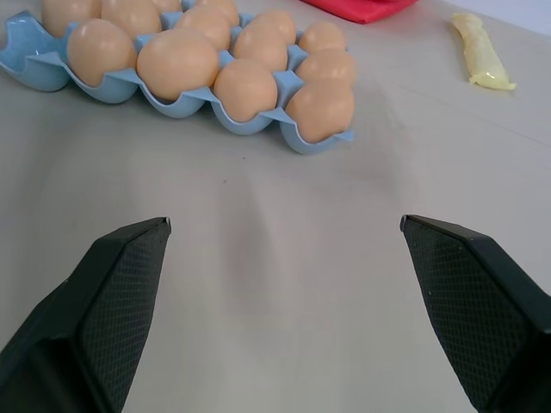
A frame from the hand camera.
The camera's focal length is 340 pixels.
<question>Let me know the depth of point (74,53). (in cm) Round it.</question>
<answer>Approximately 18 centimetres.</answer>
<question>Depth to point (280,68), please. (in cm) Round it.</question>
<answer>Approximately 21 centimetres.</answer>
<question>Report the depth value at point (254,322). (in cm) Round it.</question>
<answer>Approximately 15 centimetres.</answer>
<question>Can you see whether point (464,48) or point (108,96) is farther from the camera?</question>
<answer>Point (464,48).</answer>
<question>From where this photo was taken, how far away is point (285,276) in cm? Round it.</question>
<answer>Approximately 16 centimetres.</answer>
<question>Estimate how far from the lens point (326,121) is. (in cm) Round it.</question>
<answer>Approximately 19 centimetres.</answer>
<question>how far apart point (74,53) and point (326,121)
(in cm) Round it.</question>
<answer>Approximately 14 centimetres.</answer>
